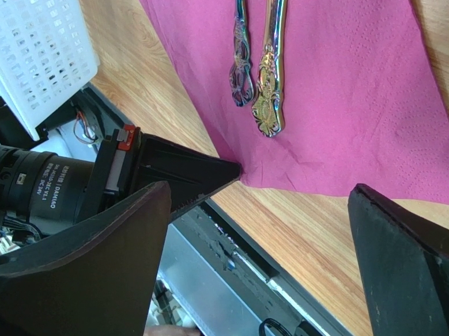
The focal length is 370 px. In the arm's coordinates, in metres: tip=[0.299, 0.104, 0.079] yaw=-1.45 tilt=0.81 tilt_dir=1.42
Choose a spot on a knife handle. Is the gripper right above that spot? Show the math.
Knife handle: at (270, 101)
Spot straight below the gripper: (355, 119)
Gap right in the picture ≈ -0.057 m
Gap up in the picture ≈ -0.014 m, after correcting for the viewing angle (in raw pixels, the point is above the landing spot)
Picture right, in the arm's axes = (cos(yaw), sin(yaw)) = (cos(-1.45), sin(-1.45)) = (0.121, -0.993)
Picture up, in the arm's axes = (-sin(yaw), cos(yaw)) = (0.993, 0.121)
Move = gap right × picture right + gap up × picture up = -0.057 × (0.121, -0.993) + (-0.014) × (0.993, 0.121) = (-0.021, 0.055) m
New position = tip + move = (0.299, 0.104) + (-0.021, 0.055) = (0.278, 0.159) m
Length of the move = √((-0.021)² + 0.055²) = 0.059 m
Lined up (within 0.02 m)? 0.059 ≥ 0.02, so no
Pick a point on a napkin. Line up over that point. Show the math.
Napkin: at (367, 134)
Spot straight below the gripper: (355, 119)
Gap right in the picture ≈ 0.008 m
Gap up in the picture ≈ -0.006 m
Picture right, in the arm's axes = (cos(yaw), sin(yaw)) = (cos(-1.45), sin(-1.45)) = (0.121, -0.993)
Picture up, in the arm's axes = (-sin(yaw), cos(yaw)) = (0.993, 0.121)
Move = gap right × picture right + gap up × picture up = 0.008 × (0.121, -0.993) + (-0.006) × (0.993, 0.121) = (-0.005, -0.009) m
New position = tip + move = (0.299, 0.104) + (-0.005, -0.009) = (0.294, 0.095) m
Length of the move = √((-0.005)² + (-0.009)²) = 0.010 m
Lined up to begin with (within 0.02 m)? 0.010 < 0.02, so yes
